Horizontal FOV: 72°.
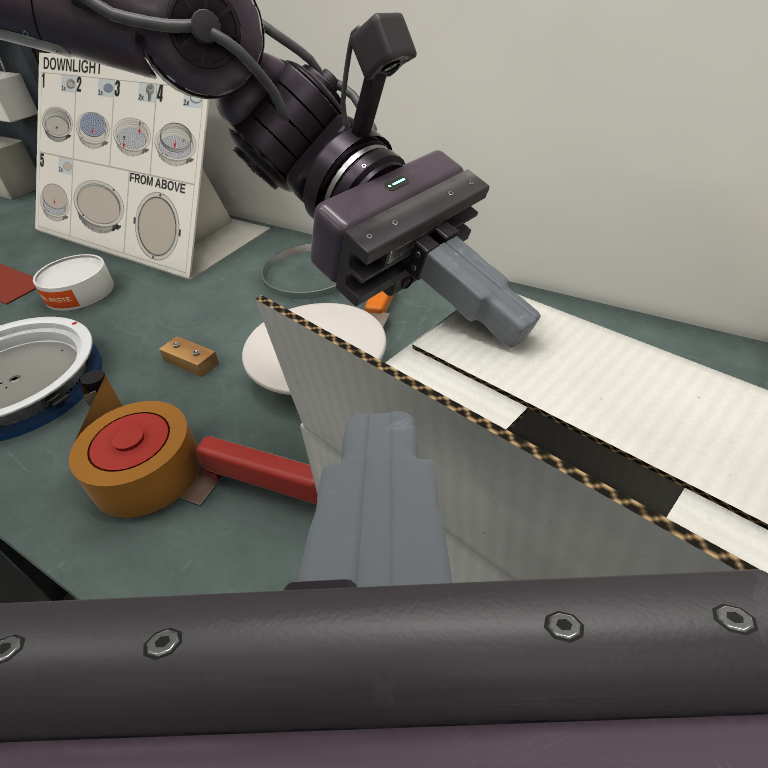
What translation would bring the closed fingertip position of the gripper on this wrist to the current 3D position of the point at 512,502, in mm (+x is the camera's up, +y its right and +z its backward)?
(-21, 43, -11)

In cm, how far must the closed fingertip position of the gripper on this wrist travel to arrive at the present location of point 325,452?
12.1

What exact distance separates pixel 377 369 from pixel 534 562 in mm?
89

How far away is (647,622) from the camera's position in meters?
0.066

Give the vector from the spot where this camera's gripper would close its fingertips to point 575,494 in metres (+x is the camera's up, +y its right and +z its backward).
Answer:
(-0.013, 0.054, 0.016)

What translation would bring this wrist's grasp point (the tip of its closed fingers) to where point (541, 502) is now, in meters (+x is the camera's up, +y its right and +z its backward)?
(-0.018, 0.049, 0.001)

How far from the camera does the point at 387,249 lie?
303 mm

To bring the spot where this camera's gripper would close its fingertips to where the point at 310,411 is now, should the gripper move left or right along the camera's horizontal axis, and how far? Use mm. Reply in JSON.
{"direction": "left", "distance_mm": 35}

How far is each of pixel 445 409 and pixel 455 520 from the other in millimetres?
68

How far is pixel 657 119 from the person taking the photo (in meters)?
0.555

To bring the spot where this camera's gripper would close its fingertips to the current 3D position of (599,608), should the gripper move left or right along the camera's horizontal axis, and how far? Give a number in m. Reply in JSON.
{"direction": "right", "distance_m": 0.028}

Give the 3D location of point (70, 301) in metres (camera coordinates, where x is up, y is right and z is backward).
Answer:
(0.121, -0.459, -0.778)

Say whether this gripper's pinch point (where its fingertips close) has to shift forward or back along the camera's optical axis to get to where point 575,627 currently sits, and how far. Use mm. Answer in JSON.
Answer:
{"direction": "back", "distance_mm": 98}

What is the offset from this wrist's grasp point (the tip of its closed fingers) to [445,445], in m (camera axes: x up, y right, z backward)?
(-0.003, 0.022, -0.020)

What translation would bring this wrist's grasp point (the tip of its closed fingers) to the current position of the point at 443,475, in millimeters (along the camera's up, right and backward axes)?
(-16, 23, -35)

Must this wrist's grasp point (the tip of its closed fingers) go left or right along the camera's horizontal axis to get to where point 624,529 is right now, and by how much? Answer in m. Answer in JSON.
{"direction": "right", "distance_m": 0.064}

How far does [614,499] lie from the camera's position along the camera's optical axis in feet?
0.451

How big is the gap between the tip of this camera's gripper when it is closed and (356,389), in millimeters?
47

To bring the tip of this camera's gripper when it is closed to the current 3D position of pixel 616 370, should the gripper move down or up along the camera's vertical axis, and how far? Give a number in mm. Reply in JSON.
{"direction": "up", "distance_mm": 25}

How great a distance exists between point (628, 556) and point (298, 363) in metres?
0.146
